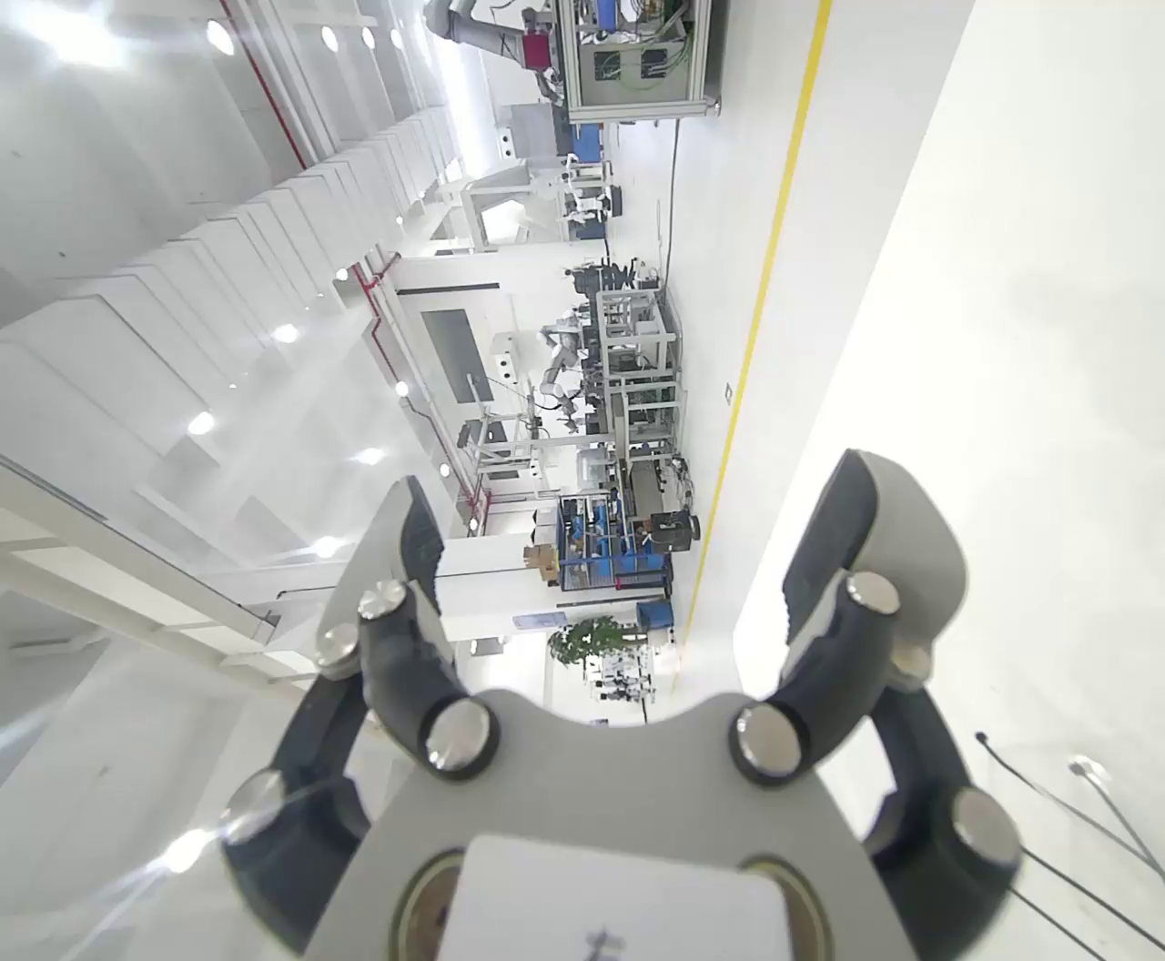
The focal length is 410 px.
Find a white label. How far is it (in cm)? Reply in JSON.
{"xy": [618, 895], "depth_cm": 4.2}
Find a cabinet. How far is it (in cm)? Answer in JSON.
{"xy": [637, 55], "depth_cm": 242.9}
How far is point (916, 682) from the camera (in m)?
0.07
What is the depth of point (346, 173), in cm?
432.8
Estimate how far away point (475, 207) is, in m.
5.97
